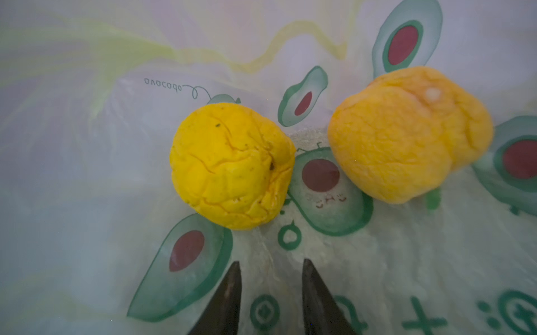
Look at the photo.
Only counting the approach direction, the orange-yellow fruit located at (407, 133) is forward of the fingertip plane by 1.5 cm.
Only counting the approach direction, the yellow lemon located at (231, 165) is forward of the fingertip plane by 1.8 cm.
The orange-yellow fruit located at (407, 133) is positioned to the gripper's right.
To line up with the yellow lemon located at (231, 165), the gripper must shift left.
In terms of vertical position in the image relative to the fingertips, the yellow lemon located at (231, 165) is further up.
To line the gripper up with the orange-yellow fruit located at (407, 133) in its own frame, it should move 6.0 cm to the right and 6.2 cm up.
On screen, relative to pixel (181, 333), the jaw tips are higher.
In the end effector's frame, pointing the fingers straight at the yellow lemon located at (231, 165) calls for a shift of 1.7 cm to the left and 4.6 cm up.
